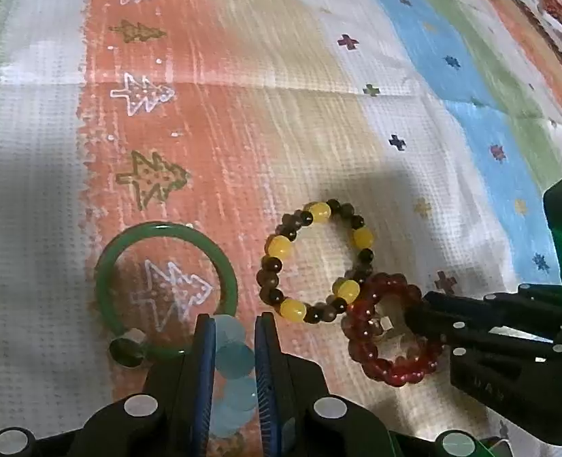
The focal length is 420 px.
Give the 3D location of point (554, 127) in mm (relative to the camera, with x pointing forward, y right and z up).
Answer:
(480, 385, 137)

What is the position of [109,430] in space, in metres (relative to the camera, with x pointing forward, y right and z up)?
(0.068, -0.031, -0.038)

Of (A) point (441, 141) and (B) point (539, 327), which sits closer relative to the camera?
(B) point (539, 327)

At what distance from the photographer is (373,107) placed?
332mm

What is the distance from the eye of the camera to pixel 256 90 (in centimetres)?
29.6

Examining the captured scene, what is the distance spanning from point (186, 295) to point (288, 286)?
5.8 centimetres

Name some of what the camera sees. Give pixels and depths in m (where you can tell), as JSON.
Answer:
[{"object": "green bangle", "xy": [167, 227]}, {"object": "pale blue bead bracelet", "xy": [235, 361]}, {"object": "red bead bracelet", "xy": [360, 316]}, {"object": "striped cloth", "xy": [9, 63], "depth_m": 0.229}]

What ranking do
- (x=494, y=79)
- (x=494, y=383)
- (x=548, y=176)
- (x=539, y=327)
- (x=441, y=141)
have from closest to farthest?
(x=494, y=383)
(x=539, y=327)
(x=441, y=141)
(x=548, y=176)
(x=494, y=79)

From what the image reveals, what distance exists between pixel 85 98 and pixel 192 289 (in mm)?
144

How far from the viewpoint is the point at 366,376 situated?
226mm

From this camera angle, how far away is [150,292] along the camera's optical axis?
0.205 metres

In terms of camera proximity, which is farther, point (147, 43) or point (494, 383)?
point (147, 43)

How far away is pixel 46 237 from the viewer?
0.638 ft

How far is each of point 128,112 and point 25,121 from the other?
0.068 meters

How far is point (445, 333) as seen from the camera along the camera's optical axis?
22.3 cm

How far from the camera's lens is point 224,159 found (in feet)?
0.845

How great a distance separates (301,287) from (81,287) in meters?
0.121

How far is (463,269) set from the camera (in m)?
0.291
